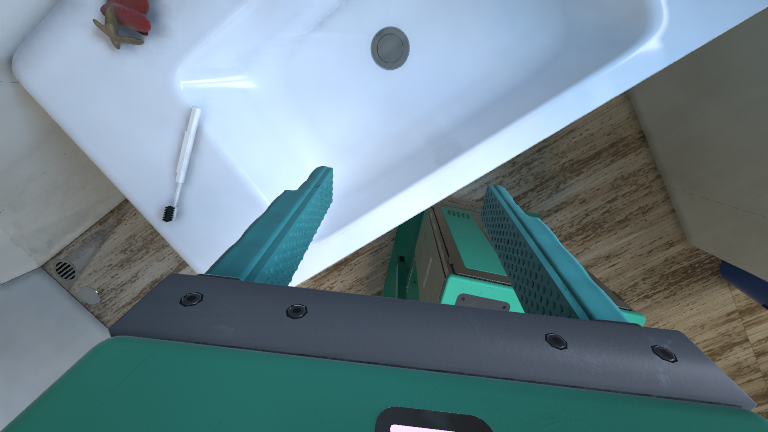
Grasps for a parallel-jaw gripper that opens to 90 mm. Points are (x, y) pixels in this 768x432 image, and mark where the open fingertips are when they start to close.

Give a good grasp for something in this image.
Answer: [[173, 162], [195, 172]]

